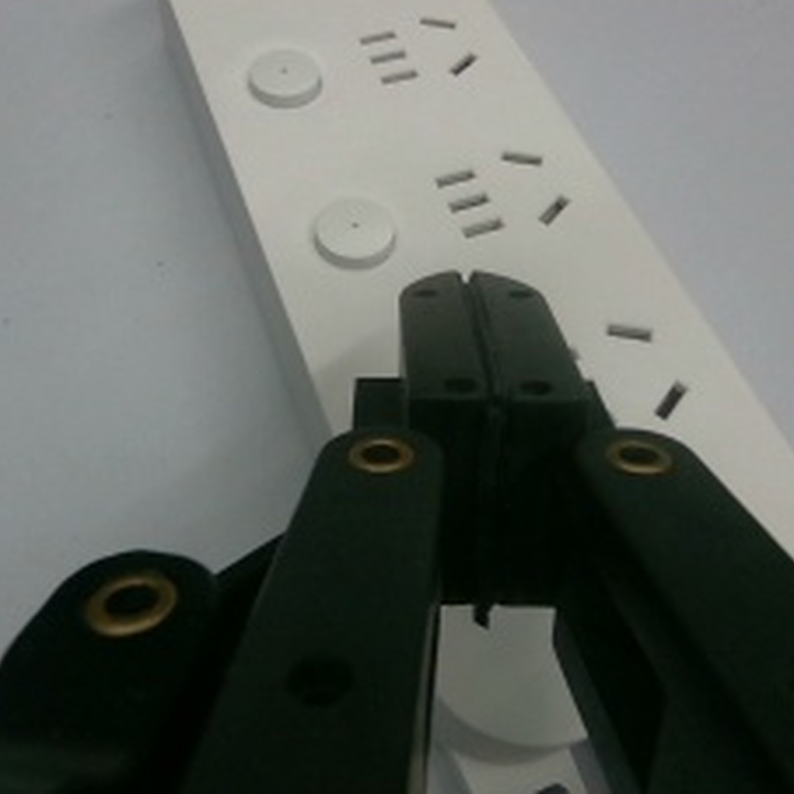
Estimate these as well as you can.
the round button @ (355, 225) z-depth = 5 in
